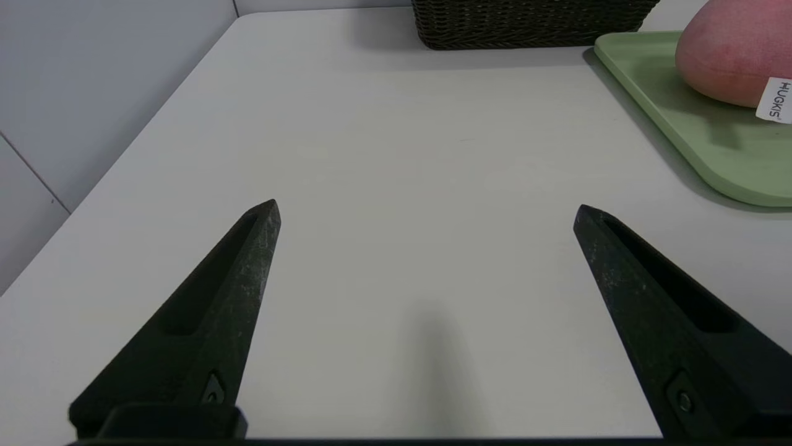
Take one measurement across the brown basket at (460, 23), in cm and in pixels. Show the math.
Actual span ≈ 23.7 cm
Opposite edges: (416, 24), (641, 24)
Apparent span = 641 - 416 = 225 px
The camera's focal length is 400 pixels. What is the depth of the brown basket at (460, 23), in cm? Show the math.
Distance from the camera = focal length × actual span / apparent span = 400 × 23.7 / 225 = 42.1 cm
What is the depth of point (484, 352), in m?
0.186
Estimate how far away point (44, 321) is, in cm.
20.8
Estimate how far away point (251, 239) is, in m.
0.100
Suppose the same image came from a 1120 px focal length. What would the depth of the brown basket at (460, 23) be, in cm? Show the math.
Distance from the camera = focal length × actual span / apparent span = 1120 × 23.7 / 225 = 118.0 cm
